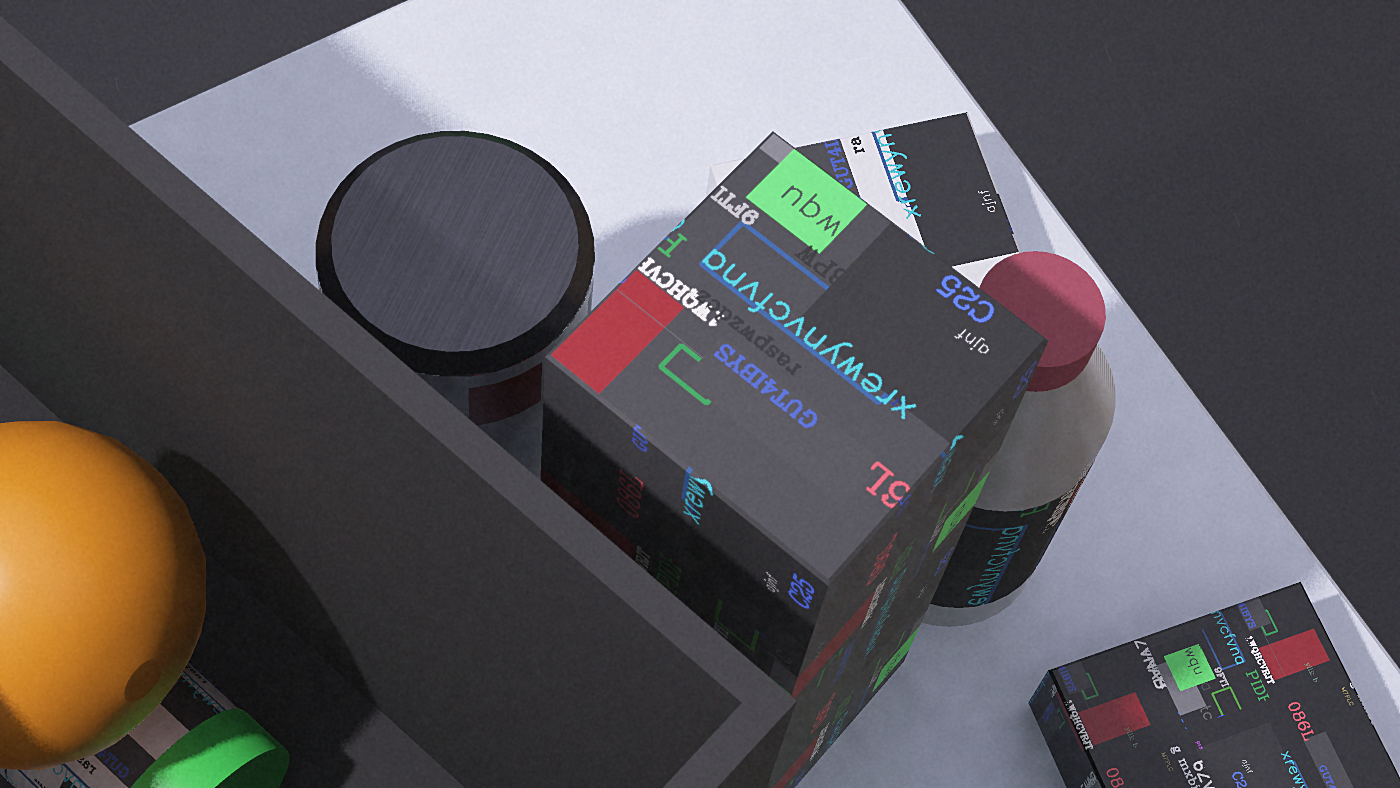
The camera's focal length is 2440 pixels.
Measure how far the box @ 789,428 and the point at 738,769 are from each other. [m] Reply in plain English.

The estimated distance from the point at 738,769 to the box @ 789,428 is 0.078 m.

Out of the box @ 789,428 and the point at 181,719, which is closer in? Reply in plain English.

Depth-wise, of the box @ 789,428 and the point at 181,719, the nearer is the box @ 789,428.

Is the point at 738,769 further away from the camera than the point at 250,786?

nope

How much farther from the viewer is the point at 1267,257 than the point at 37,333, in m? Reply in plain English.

The distance from the camera to the point at 1267,257 minus the distance to the point at 37,333 comes out to 1.041 m.

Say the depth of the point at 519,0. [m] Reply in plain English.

In camera coordinates, the point at 519,0 has a depth of 0.752 m.

